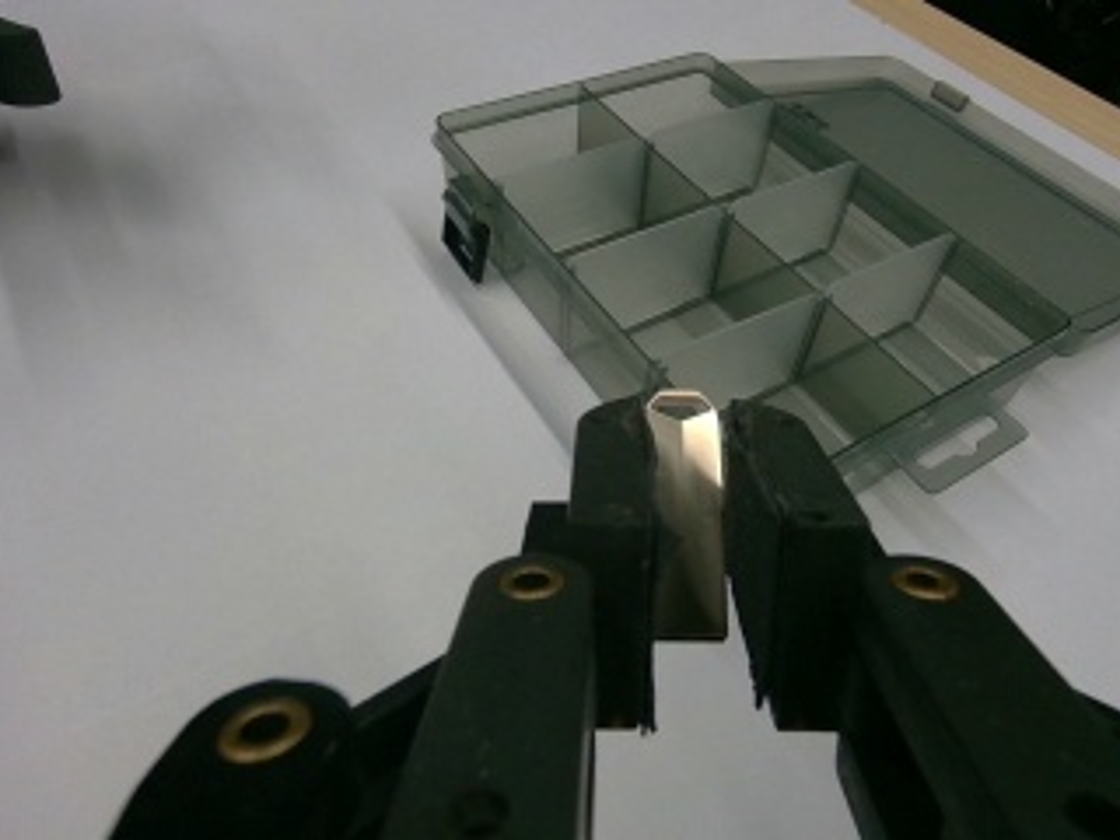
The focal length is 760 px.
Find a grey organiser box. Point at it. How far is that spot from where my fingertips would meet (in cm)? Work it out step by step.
Where the fingertips would meet: at (681, 477), depth ≈ 11.2 cm
Grey organiser box: at (698, 250), depth ≈ 26.4 cm
Forward = object depth − fingertip depth = 26.4 − 11.2 = 15.2 cm
Right of the fingertips ≈ 1.8 cm
Down from the fingertips ≈ -6.8 cm
Total distance = √(forward² + right² + down²) = √(15.2² + 1.8² + (-6.8)²) = 16.7 cm
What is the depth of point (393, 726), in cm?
6.6
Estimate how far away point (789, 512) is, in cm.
7.6
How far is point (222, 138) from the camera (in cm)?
33.7
